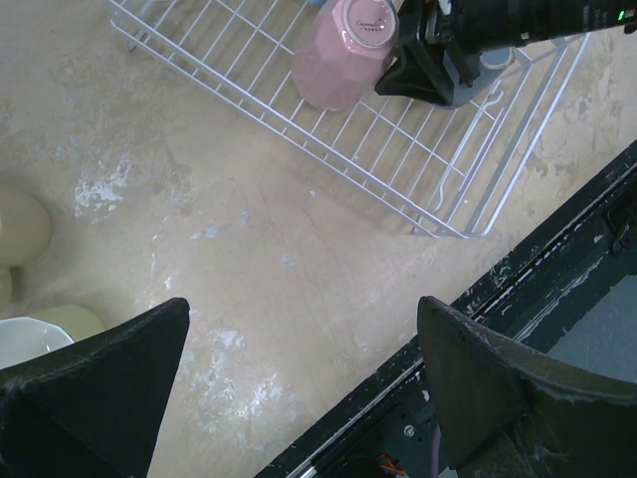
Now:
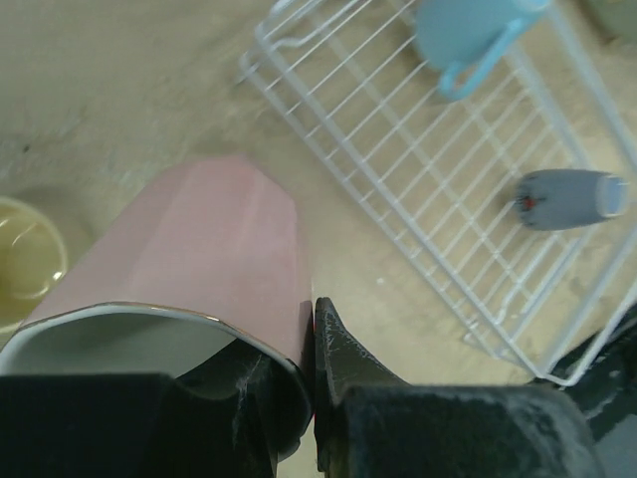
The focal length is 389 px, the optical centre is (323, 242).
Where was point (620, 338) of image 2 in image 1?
[599, 202]
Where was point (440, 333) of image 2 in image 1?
[387, 230]
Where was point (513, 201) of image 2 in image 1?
hidden
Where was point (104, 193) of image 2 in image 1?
[44, 169]
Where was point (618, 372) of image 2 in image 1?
[602, 236]
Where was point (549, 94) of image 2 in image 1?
out of view
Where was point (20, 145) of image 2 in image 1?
out of view
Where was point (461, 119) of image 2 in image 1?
hidden
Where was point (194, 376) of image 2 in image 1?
on the gripper
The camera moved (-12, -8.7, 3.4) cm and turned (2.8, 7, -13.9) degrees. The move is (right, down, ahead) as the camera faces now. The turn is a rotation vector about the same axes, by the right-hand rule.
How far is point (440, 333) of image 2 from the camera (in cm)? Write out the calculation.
In image 1: (387, 230)
Lens distortion: small
Without the rotation = (387, 230) rotated by (-2.8, -7, 13.9) degrees = (338, 259)
Disparity in x = 338 − 440 = -102 px
Pixels from centre = 338 − 323 = 15 px
Depth = (focal length × move right − pixels from centre × move ahead) / disparity = (389 × (-12) − 15 × 3.4) / (-102) = (-4668 − 51) / (-102) = -4719 / (-102) = 46.3 cm
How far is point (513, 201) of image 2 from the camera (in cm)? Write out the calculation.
In image 1: hidden, so can't triangulate
Estimated depth ≈ 49.7 cm
